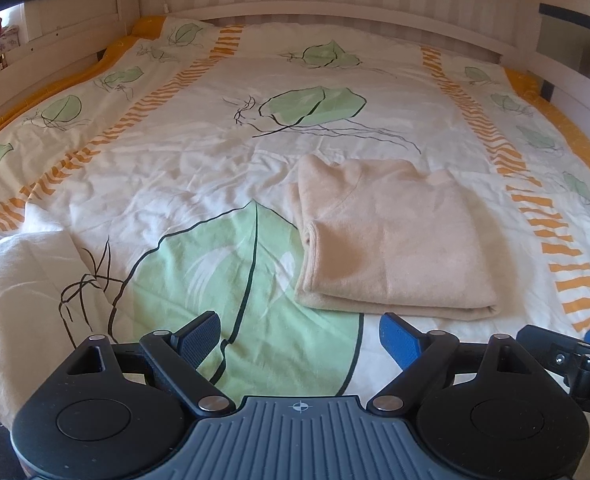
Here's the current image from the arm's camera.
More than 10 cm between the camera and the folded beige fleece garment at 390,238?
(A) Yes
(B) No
A

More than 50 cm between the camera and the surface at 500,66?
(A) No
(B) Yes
B

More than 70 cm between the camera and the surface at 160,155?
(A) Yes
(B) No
B

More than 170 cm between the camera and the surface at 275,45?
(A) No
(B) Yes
A

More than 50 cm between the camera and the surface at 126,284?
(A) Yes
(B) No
B

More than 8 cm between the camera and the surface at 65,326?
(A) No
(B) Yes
B

